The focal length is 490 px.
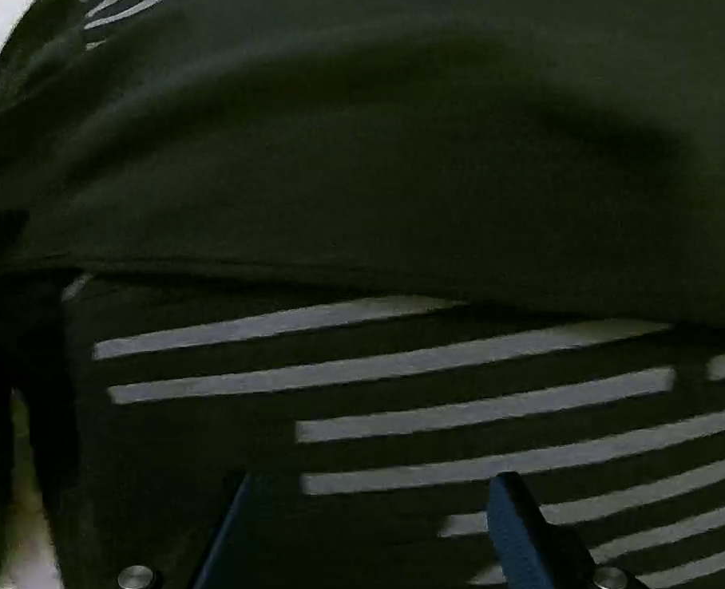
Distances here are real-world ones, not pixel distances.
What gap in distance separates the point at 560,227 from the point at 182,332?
0.349ft

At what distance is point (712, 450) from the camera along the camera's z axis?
10.4 centimetres

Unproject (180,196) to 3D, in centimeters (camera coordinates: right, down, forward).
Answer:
(-5.2, -2.9, 13.5)

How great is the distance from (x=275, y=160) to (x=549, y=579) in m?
0.118

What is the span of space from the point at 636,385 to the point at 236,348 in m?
0.107

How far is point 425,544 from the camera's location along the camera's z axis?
0.380ft

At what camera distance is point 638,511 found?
0.107 m

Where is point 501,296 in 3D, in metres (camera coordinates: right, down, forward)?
(0.033, 0.000, 0.113)

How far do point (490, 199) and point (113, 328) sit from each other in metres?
0.118

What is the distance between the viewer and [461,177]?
0.119 metres

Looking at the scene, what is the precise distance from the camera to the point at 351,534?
0.392 ft

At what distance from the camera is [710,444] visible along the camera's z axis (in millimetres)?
105

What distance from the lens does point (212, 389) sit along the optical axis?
13.2 cm

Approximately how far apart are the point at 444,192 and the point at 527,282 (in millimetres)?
30

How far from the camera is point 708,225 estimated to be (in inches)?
4.13

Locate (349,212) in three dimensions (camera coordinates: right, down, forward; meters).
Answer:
(-0.003, -0.021, 0.125)

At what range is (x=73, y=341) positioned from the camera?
0.143 metres

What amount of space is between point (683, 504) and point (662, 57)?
0.127 m
